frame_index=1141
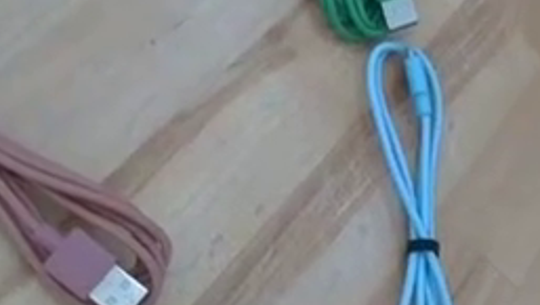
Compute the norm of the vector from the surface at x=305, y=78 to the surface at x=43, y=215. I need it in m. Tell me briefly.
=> Approximately 0.109 m.
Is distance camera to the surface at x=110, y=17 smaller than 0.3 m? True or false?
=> True.
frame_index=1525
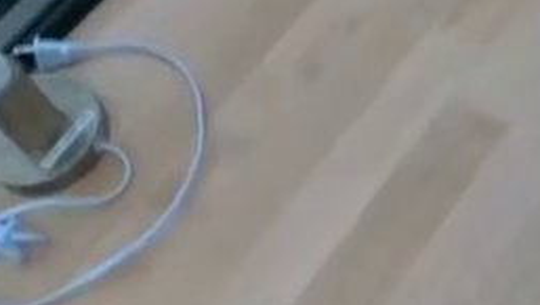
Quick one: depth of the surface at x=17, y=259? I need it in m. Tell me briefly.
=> Depth: 0.485 m.
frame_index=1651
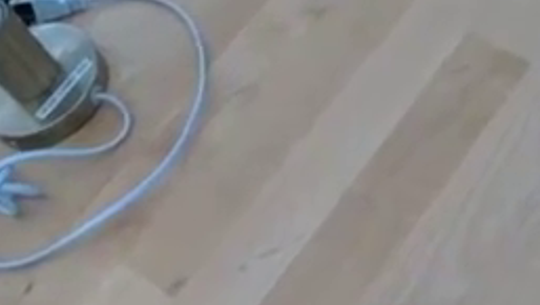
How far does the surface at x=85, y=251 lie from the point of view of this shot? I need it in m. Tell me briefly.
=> Somewhere near 0.442 m.
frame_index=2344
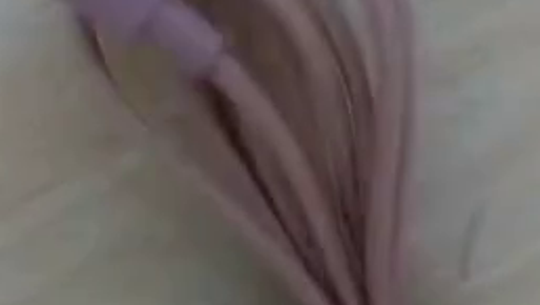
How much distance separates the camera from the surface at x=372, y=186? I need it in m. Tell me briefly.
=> Maybe 0.084 m.
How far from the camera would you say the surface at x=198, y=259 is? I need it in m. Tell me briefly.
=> Somewhere near 0.084 m.
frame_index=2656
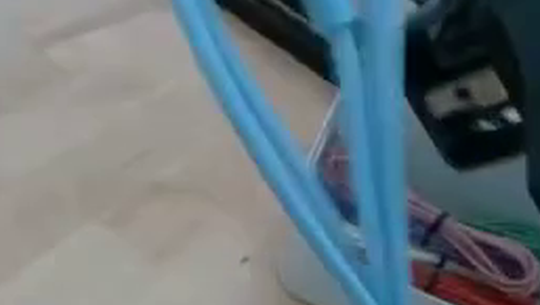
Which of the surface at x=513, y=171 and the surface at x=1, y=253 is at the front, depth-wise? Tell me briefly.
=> The surface at x=1, y=253 is closer to the camera.
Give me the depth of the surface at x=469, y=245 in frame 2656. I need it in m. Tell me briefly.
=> Looks like 0.417 m.
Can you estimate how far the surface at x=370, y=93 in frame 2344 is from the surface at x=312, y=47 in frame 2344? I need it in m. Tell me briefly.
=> About 0.009 m, straight-line.
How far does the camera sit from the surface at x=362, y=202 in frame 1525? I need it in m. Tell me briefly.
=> It's about 0.456 m away.
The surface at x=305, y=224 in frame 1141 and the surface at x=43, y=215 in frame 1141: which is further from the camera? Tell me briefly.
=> Probably the surface at x=305, y=224 in frame 1141.
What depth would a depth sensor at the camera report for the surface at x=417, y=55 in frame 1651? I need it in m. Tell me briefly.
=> It's roughly 0.452 m from the lens.
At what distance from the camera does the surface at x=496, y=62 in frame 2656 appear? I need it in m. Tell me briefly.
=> 0.193 m.
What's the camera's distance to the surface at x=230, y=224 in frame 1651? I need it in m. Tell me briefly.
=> About 0.424 m from the camera.
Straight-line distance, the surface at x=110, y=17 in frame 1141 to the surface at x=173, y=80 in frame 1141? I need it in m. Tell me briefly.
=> Best guess: 0.029 m.
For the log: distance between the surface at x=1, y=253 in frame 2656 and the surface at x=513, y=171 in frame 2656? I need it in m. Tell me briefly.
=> Around 0.322 m, point to point.
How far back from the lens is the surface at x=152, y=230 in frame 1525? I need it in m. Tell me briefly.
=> 0.473 m or so.
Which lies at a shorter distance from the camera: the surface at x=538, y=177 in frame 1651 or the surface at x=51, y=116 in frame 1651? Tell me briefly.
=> The surface at x=538, y=177 in frame 1651 is closer.
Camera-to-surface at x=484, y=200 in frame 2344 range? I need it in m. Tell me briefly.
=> About 0.090 m.
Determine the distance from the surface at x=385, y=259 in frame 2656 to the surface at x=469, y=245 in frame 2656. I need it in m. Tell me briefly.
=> Approximately 0.330 m.
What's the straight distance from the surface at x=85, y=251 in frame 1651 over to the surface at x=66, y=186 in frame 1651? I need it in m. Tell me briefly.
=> 0.053 m or so.
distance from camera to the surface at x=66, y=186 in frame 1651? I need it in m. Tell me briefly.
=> It's about 0.472 m away.
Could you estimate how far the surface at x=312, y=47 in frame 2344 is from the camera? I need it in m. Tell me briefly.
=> I'd estimate 0.080 m.
